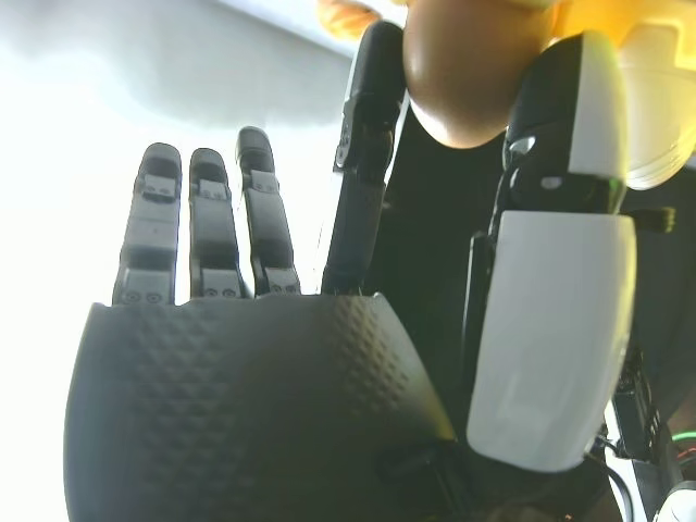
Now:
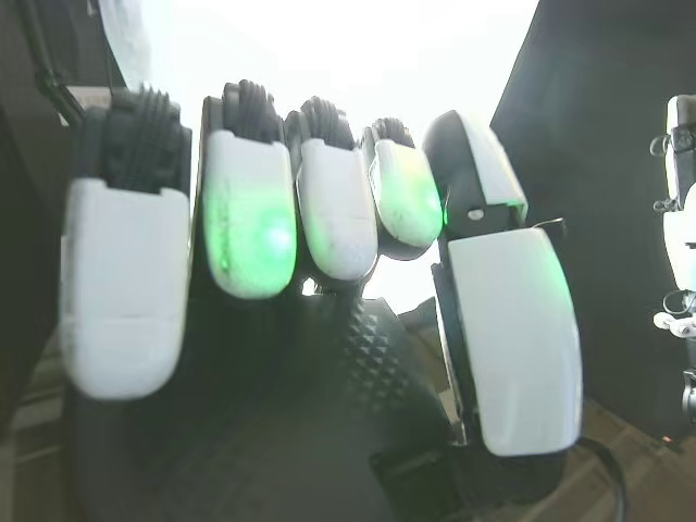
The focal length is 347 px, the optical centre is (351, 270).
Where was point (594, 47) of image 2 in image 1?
[479, 174]
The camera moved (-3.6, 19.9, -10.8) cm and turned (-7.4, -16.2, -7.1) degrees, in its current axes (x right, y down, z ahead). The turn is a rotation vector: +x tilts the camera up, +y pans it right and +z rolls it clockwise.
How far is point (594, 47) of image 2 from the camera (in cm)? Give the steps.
In image 1: (479, 174)
Lens distortion: too large to triangulate
Depth by eye ≈ 58.0 cm
